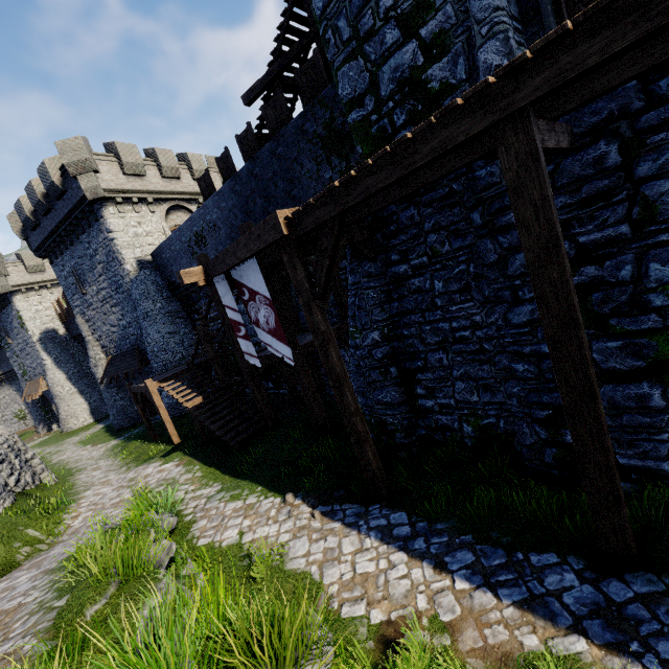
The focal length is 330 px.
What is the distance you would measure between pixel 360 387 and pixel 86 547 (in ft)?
21.5

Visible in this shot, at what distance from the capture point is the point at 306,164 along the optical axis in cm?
1138

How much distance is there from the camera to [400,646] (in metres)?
3.81

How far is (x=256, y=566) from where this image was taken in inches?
246

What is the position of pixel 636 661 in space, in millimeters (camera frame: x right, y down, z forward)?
(2999, 3248, 3326)

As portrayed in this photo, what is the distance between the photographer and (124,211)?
20.3 metres

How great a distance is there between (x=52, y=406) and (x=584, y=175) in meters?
44.5

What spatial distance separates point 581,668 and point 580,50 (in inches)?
229

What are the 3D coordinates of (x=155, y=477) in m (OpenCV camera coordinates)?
(-6.60, 5.25, 12.31)

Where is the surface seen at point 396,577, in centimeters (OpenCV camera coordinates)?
(94, 369, 508)

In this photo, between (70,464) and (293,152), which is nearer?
(293,152)

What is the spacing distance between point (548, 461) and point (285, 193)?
11.4 m

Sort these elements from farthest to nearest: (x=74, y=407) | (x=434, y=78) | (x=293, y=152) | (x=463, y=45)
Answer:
(x=74, y=407) > (x=293, y=152) > (x=434, y=78) > (x=463, y=45)

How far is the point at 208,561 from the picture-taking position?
6.61 metres

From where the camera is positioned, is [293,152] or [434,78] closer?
[434,78]

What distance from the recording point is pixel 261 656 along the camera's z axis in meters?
3.12

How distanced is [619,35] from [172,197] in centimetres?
2527

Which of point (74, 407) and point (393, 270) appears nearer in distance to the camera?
point (393, 270)

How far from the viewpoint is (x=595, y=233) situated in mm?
4906

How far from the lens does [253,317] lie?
851 centimetres

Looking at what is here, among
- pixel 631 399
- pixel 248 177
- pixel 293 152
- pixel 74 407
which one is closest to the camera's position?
pixel 631 399

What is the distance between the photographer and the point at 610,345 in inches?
195

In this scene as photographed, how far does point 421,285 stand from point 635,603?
5503 millimetres
